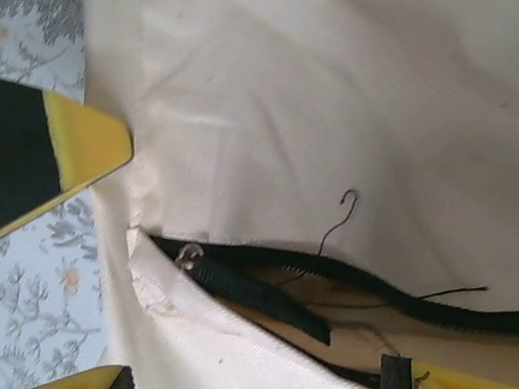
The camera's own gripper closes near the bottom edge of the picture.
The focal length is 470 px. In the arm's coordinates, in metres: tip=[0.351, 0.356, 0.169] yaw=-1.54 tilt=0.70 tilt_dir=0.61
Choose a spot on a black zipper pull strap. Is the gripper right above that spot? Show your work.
Black zipper pull strap: at (218, 279)
Going straight down, the gripper lands at: (349, 334)
Error right in the image ~ -0.042 m
Error up in the image ~ 0.019 m
Image right, in the arm's axes = (cos(yaw), sin(yaw)) = (cos(-1.54), sin(-1.54)) = (0.031, -1.000)
Image up, in the arm's axes = (-sin(yaw), cos(yaw)) = (1.000, 0.031)
Move = error right * image right + error up * image up = -0.042 * (0.031, -1.000) + 0.019 * (1.000, 0.031) = (0.018, 0.043) m
Target = tip + move = (0.351, 0.356) + (0.018, 0.043) = (0.369, 0.399) m
Length of the move = sqrt(0.018**2 + 0.043**2) = 0.047 m
Lined up (within 0.02 m)? 0.047 >= 0.02, so no
